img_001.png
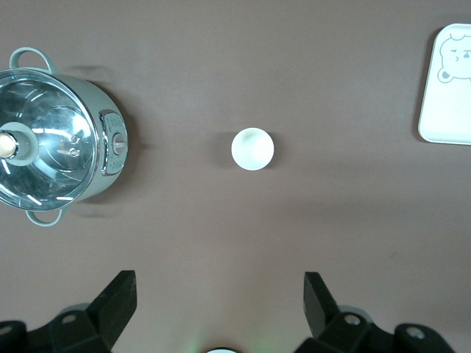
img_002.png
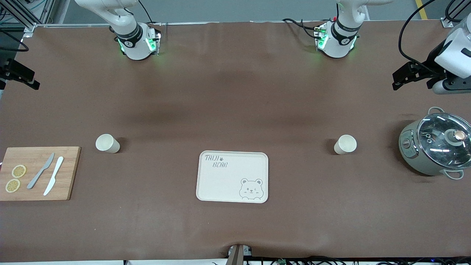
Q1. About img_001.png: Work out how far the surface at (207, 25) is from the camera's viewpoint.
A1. ~557 mm

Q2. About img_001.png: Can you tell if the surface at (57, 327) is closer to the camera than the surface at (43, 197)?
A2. yes

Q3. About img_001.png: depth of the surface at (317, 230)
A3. ~629 mm

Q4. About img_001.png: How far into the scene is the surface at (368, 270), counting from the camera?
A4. ~641 mm

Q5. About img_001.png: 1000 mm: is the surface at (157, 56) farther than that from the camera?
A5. no

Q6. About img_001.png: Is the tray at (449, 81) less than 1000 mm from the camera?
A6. yes

